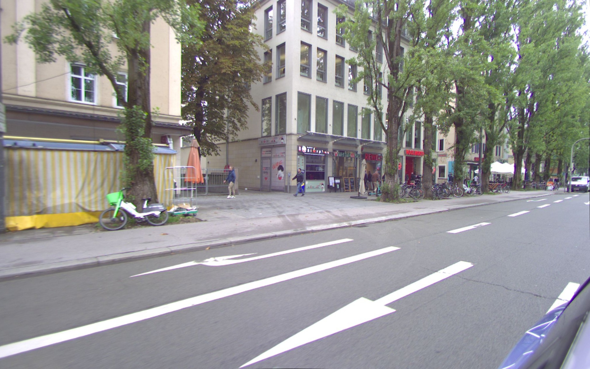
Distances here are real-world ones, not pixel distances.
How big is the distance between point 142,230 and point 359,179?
14.5 metres

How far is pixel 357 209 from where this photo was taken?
13346 mm

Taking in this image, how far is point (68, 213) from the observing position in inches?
322

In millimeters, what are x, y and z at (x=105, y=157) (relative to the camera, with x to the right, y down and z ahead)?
(-5510, -671, 9055)

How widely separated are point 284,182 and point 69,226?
15.7m

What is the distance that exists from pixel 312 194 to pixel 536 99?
31.6 m

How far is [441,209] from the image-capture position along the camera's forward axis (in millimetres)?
14551

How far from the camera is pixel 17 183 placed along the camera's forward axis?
7740mm

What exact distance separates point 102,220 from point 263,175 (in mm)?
17164

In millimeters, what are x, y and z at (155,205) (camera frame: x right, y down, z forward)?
(-4000, 690, 9007)

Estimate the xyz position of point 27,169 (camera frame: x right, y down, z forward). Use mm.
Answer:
(-6825, -294, 7898)

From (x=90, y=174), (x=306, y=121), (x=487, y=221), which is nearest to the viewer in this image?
(x=90, y=174)

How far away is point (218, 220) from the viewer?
958 cm

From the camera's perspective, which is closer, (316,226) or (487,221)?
(316,226)

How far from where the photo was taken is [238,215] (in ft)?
35.1

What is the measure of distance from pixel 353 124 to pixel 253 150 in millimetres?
9616

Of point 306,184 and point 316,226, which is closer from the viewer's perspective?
point 316,226

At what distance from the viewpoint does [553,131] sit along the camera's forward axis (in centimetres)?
4026

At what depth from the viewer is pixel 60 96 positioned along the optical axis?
43.8ft

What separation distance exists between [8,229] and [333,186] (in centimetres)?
1985

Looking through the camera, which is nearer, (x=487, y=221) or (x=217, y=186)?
(x=487, y=221)

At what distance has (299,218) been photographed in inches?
408

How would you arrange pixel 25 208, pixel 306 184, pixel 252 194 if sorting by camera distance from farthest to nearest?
pixel 306 184 → pixel 252 194 → pixel 25 208
